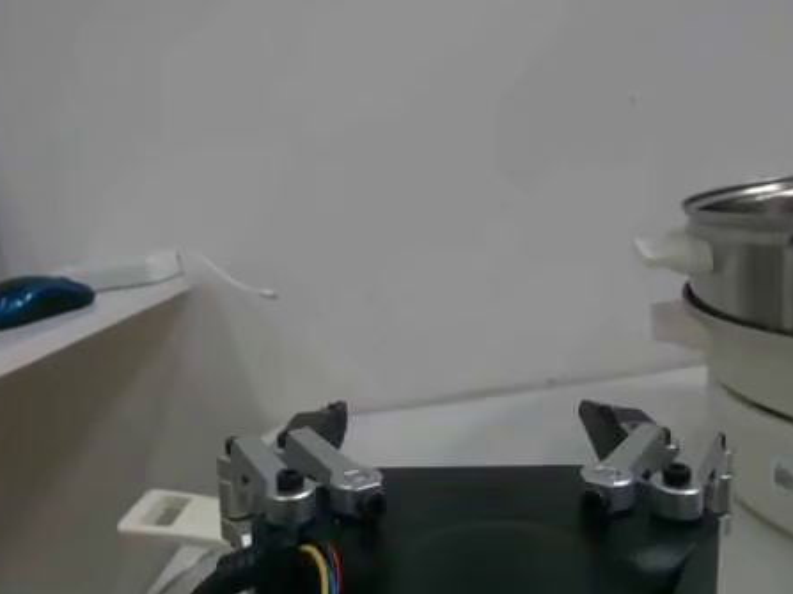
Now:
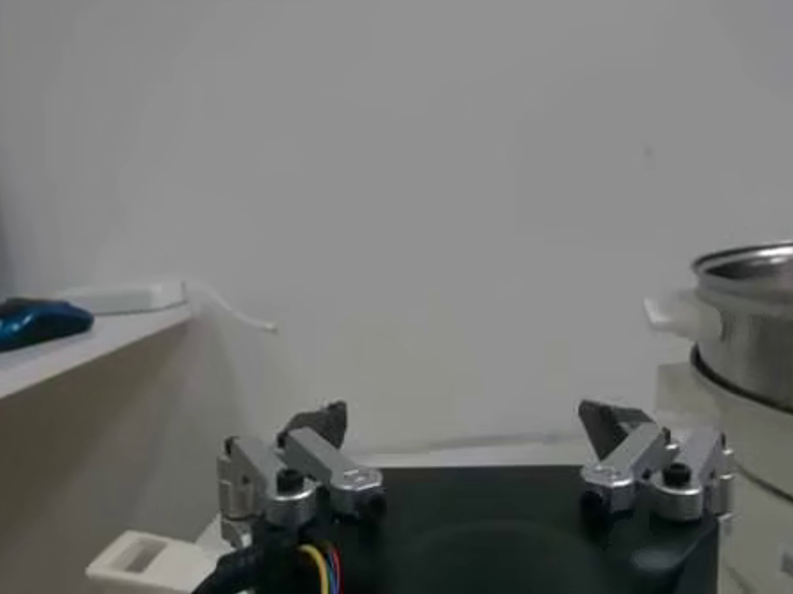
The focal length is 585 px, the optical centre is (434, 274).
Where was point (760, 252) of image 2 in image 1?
[746, 190]
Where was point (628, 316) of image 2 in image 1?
[619, 264]
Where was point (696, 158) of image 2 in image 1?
[678, 105]
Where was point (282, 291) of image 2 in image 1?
[278, 259]
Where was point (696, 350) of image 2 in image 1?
[688, 286]
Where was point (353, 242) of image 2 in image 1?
[345, 205]
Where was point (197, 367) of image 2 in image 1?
[198, 339]
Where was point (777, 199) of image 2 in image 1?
[758, 141]
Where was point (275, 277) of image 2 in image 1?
[270, 245]
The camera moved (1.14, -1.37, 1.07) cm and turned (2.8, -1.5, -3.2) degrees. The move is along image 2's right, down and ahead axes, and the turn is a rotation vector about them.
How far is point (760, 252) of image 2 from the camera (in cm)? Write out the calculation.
In image 1: (746, 190)
Lens distortion: small
Corrected for the turn = (746, 190) rotated by (-2.8, 1.5, 3.2) degrees = (768, 236)
Parallax in y = 236 − 252 = -16 px
Pixels from centre = 236 − 274 = -38 px
Depth = (focal length × move down − pixels from centre × move ahead) / parallax = (585 × (-1.37) − (-38) × 1.07) / (-16) = (-801.45 − (-40.66)) / (-16) = -760.79 / (-16) = 47.5 cm
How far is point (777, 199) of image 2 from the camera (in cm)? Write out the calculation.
In image 1: (758, 141)
Lens distortion: small
Corrected for the turn = (758, 141) rotated by (-2.8, 1.5, 3.2) degrees = (781, 188)
Parallax in y = 188 − 199 = -11 px
Pixels from centre = 188 − 274 = -86 px
Depth = (focal length × move down − pixels from centre × move ahead) / parallax = (585 × (-1.37) − (-86) × 1.07) / (-11) = (-801.45 − (-92.02)) / (-11) = -709.43 / (-11) = 64.5 cm
